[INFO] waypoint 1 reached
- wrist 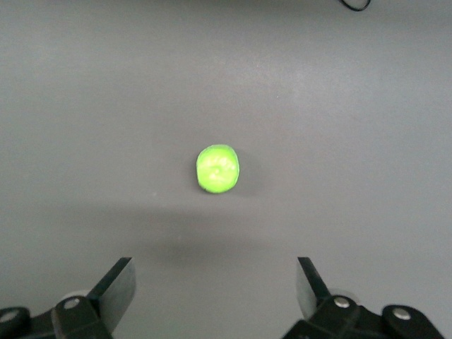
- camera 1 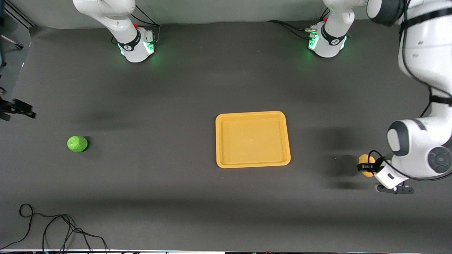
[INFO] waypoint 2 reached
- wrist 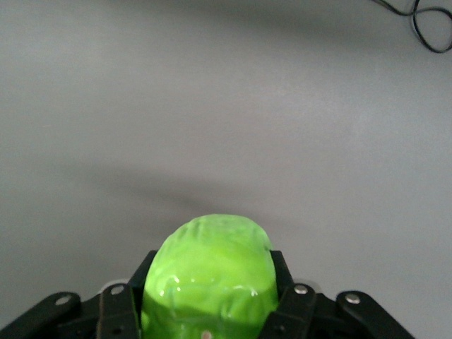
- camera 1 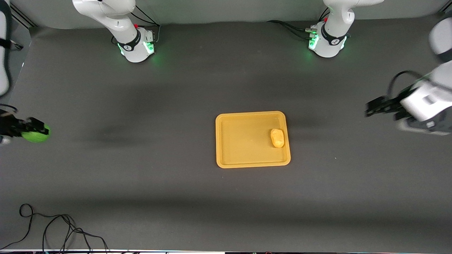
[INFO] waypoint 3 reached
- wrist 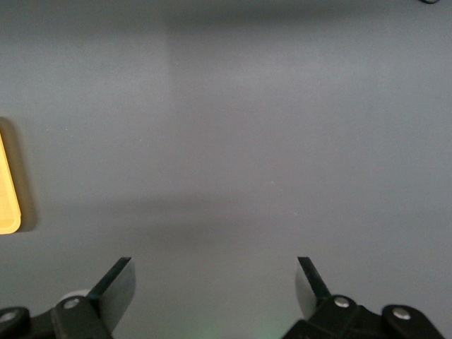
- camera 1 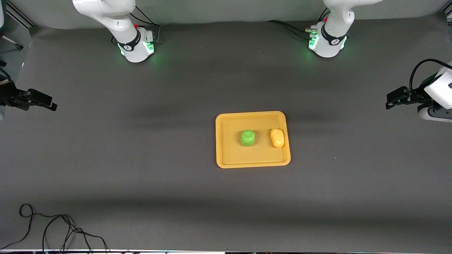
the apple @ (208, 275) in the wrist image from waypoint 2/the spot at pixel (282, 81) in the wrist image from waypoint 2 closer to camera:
apple @ (208, 275) in the wrist image from waypoint 2
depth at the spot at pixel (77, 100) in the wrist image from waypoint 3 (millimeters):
572
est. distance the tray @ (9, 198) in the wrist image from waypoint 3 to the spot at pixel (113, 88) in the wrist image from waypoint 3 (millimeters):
357
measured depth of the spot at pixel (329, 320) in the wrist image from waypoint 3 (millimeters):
94
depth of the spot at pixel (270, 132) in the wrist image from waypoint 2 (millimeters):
427
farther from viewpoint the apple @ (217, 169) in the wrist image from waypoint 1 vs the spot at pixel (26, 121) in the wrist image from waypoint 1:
spot at pixel (26, 121) in the wrist image from waypoint 1
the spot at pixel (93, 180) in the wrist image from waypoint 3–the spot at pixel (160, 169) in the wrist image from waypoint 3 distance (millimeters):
156
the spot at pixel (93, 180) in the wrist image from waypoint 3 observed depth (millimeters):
605
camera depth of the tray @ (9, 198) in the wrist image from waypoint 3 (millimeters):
619
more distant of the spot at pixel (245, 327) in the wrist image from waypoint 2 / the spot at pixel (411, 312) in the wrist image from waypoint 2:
spot at pixel (411, 312) in the wrist image from waypoint 2
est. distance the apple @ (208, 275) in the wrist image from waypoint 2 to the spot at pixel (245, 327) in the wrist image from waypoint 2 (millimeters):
26
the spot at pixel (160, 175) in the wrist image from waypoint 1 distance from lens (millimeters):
460
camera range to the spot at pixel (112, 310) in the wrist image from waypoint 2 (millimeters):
97
